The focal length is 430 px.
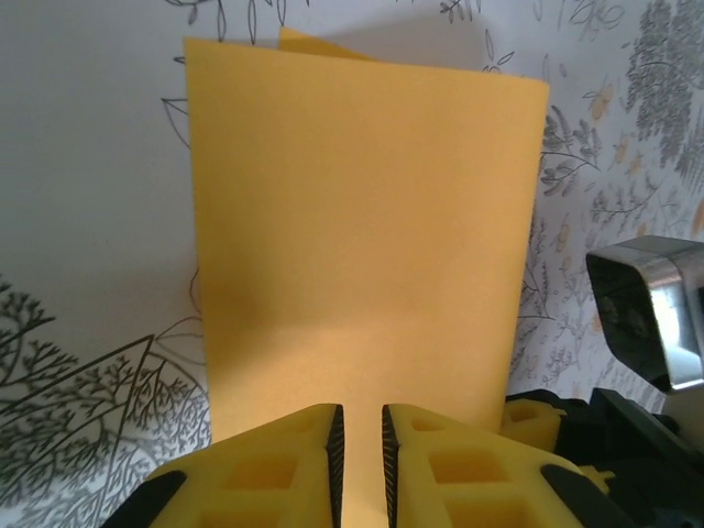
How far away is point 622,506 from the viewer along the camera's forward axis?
0.112 meters

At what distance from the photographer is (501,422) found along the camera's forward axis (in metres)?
0.162

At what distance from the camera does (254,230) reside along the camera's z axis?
0.096 metres

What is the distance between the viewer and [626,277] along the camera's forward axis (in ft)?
0.435

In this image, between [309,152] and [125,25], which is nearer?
[125,25]

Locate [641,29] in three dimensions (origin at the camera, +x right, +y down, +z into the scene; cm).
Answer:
(14.0, -11.6, 20.8)

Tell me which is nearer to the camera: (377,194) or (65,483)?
(65,483)

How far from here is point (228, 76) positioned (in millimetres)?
83

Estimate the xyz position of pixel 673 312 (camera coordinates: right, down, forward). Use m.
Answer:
(0.088, 0.013, 0.117)

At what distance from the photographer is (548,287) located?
21.2 cm

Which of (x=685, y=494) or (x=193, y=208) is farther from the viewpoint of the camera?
(x=685, y=494)

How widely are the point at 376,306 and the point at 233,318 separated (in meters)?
0.041

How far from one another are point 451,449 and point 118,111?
80mm

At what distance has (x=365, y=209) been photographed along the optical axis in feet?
0.362

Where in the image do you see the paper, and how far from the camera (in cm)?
(363,220), 11.1 cm

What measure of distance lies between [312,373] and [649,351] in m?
0.103

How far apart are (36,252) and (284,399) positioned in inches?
2.64

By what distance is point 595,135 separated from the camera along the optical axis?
0.669ft
